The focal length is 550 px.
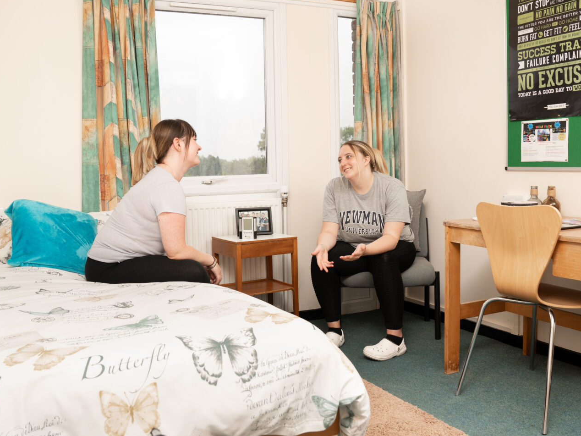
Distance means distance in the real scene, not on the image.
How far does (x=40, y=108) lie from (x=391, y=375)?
7.66 ft

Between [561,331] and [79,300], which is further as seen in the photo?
[561,331]

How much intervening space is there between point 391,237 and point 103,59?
188 centimetres

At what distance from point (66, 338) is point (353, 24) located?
3.17m

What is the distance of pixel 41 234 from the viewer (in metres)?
2.53

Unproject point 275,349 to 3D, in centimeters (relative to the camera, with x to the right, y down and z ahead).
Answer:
(-4, 33, 136)

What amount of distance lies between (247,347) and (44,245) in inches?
61.7

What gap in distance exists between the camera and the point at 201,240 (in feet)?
11.1

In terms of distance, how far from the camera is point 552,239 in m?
2.03

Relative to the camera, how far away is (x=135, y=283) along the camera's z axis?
2181 mm

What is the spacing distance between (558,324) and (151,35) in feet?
8.72

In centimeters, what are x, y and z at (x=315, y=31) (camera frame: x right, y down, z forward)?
(17, -124, 366)

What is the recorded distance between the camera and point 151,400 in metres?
1.20

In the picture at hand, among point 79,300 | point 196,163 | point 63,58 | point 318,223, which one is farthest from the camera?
point 318,223

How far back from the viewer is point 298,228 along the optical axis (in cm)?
369

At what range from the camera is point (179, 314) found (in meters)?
1.51

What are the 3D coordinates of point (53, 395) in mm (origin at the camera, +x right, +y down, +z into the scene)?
(-488, 366, 1127)

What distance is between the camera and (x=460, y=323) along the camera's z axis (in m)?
3.10

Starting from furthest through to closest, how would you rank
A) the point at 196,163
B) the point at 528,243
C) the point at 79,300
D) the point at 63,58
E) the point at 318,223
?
the point at 318,223
the point at 63,58
the point at 196,163
the point at 528,243
the point at 79,300

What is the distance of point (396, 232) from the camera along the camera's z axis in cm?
299

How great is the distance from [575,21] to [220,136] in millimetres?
2090

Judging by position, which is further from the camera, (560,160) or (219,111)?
(219,111)

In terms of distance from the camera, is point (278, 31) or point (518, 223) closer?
point (518, 223)
